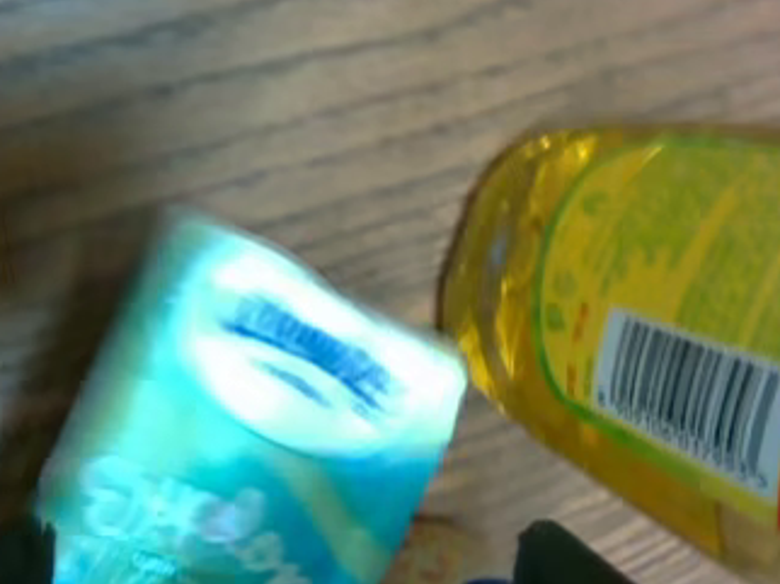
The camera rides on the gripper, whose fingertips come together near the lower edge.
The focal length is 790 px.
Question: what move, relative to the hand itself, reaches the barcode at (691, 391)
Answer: 52 millimeters to the right / 13 millimeters up / 17 millimeters forward

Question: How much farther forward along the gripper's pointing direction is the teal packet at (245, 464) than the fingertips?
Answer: 23 millimeters

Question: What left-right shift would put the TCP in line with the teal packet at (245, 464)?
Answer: 9 millimeters to the left

